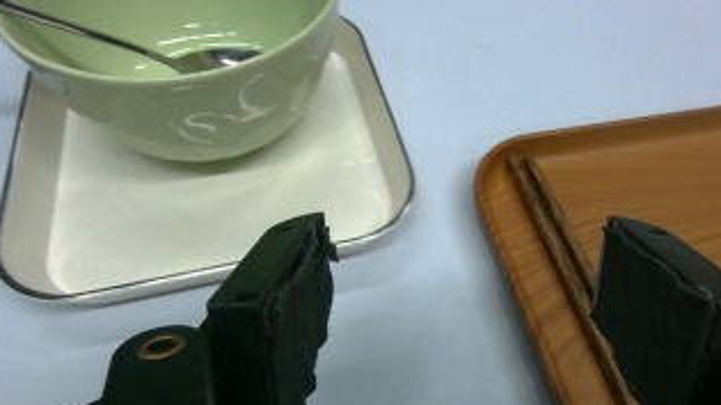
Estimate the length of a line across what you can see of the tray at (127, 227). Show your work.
Real span ≈ 14.9 cm
Edges: (3, 203), (397, 131)
Apparent span = sqrt((397 - 3)^2 + (203 - 131)^2) = 401 px
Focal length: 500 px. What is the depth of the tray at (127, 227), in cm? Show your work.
Depth = focal length * real span / apparent span = 500 * 14.9 / 401 = 18.6 cm
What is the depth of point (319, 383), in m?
0.165
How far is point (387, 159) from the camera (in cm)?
21.5
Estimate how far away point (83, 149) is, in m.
0.214
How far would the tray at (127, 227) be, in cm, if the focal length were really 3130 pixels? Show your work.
Depth = focal length * real span / apparent span = 3130 * 14.9 / 401 = 116.3 cm
